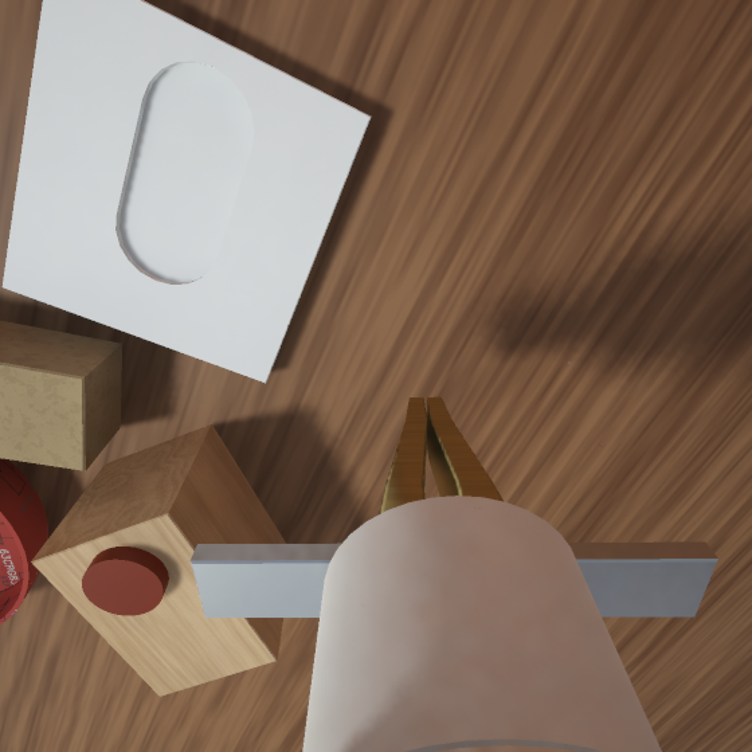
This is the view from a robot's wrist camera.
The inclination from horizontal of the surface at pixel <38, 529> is 80 deg.
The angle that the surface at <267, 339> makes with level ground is 0 deg.
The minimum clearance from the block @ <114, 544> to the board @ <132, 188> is 0.038 metres.
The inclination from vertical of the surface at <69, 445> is 90 deg.
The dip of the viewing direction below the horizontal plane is 64 deg.
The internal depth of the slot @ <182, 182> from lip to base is 0.004 metres.
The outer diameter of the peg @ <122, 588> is 0.031 metres.
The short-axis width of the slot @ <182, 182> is 0.040 metres.
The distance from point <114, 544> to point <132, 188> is 0.138 metres.
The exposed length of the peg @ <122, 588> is 0.007 metres.
